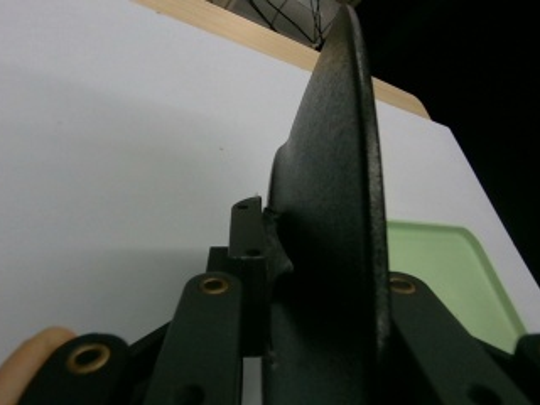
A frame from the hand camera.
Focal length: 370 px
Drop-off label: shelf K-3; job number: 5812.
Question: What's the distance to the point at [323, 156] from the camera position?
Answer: 83 mm.

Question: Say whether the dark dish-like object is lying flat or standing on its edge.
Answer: Standing on its edge.

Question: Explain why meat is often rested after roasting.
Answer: Resting lets the juices settle so the meat stays moist when it is cut.

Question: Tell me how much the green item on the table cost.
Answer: Can't tell from the photo.

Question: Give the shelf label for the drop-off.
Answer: The drop-off goes to shelf K-3.

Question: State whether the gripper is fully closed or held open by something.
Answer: The gripper is partly open, with its jaws on either side of a dark object.

